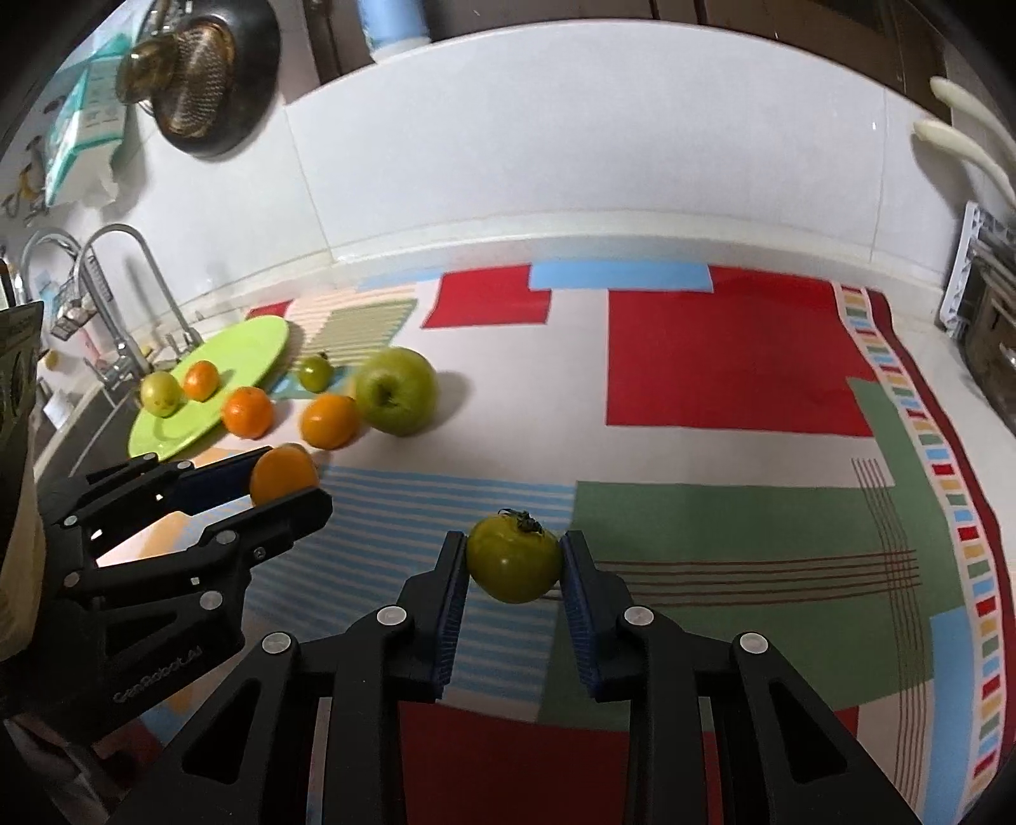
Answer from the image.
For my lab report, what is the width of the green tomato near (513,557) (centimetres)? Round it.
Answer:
3 cm.
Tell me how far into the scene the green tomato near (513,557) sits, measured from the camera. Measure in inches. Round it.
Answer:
4 in.
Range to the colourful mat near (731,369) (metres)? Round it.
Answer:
0.22 m.
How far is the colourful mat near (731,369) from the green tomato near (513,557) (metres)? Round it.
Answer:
0.19 m.
